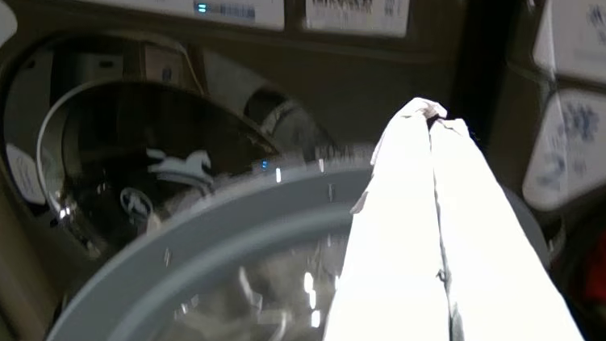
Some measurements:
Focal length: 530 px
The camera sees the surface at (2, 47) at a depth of 67.5 centimetres.
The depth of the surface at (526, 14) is 45.1 centimetres.
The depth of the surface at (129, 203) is 83.0 centimetres.
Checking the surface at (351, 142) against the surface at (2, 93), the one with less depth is the surface at (351, 142).
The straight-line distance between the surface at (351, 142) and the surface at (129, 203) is 39.5 centimetres.
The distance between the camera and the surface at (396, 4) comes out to 47.5 centimetres.
